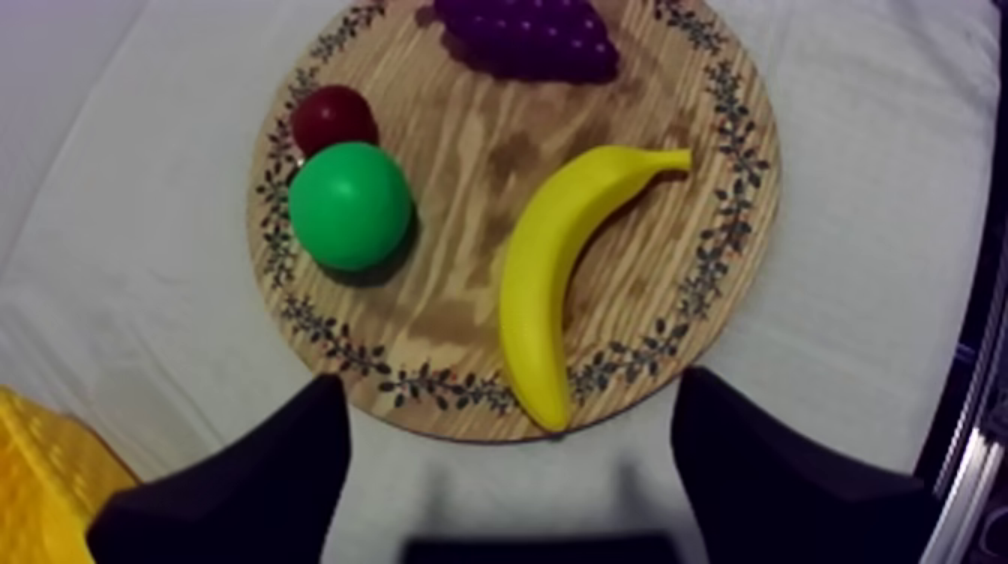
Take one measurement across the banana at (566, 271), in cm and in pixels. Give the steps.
Real size ≈ 14.0 cm
Endpoints: (512, 387), (626, 146)
Size in the image = √((626 − 512)² + (387 − 146)²) = 267 px
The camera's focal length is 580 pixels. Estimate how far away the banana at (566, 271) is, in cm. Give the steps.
Distance from the camera = focal length × real size / size in the image = 580 × 14.0 / 267 = 30.4 cm
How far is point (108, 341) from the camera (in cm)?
39.1
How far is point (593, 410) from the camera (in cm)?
28.9
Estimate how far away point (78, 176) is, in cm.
44.7
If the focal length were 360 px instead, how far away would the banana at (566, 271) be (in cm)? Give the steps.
Distance from the camera = focal length × real size / size in the image = 360 × 14.0 / 267 = 18.9 cm
